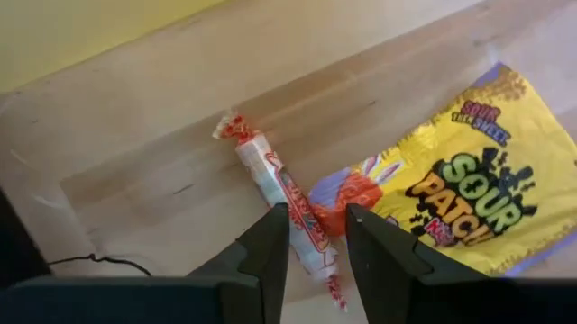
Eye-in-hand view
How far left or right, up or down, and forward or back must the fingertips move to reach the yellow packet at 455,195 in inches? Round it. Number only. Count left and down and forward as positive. [-2, 0, 0]
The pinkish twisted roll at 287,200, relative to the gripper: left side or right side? left
